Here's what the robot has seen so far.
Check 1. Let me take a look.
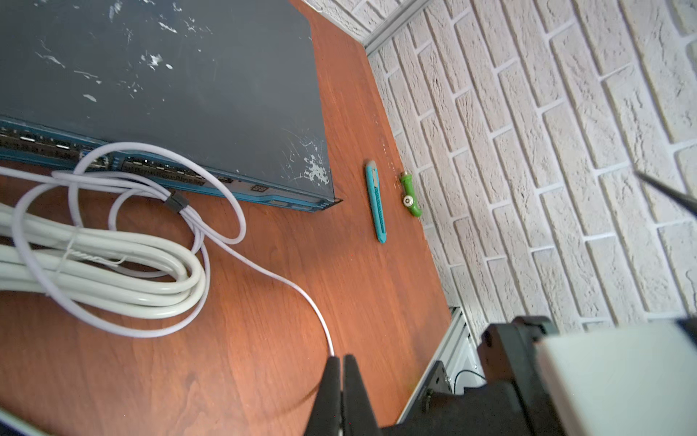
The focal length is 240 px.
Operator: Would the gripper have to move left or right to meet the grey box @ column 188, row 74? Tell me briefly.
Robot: Left, I think.
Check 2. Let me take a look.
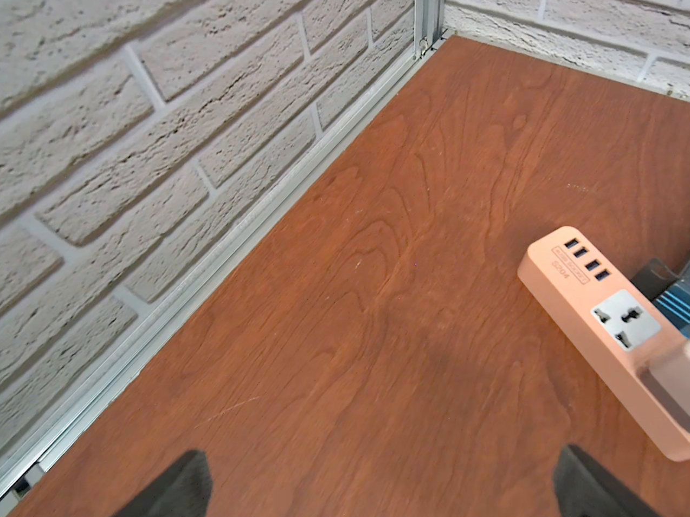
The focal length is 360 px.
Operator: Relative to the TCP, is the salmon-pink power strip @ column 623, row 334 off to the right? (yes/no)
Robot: yes
